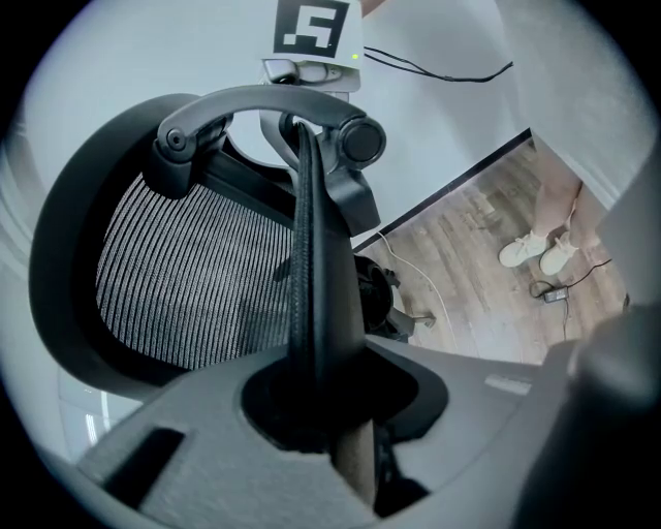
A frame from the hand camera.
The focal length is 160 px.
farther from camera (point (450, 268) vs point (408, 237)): point (408, 237)
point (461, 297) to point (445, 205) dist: 584 mm
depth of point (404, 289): 966 mm
